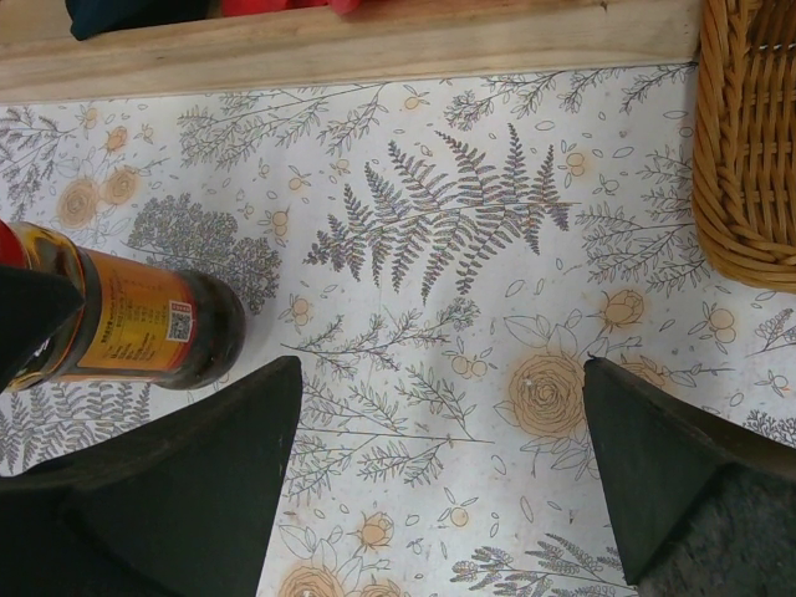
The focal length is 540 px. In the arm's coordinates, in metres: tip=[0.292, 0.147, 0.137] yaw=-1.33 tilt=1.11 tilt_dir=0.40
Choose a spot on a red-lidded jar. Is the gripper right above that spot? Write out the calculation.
Red-lidded jar: at (154, 330)
Spot straight below the gripper: (524, 389)
Offset right in the image ≈ -0.145 m
Offset up in the image ≈ 0.023 m
Image right, in the arm's axes = (cos(yaw), sin(yaw)) = (cos(-1.33), sin(-1.33)) = (0.238, -0.971)
Image up, in the arm's axes = (-sin(yaw), cos(yaw)) = (0.971, 0.238)
Move = offset right × image right + offset up × image up = -0.145 × (0.238, -0.971) + 0.023 × (0.971, 0.238) = (-0.012, 0.146) m
New position = tip + move = (0.292, 0.147) + (-0.012, 0.146) = (0.280, 0.293) m
Length of the move = √((-0.012)² + 0.146²) = 0.146 m
Lined up (within 0.02 m)? 0.146 ≥ 0.02, so no
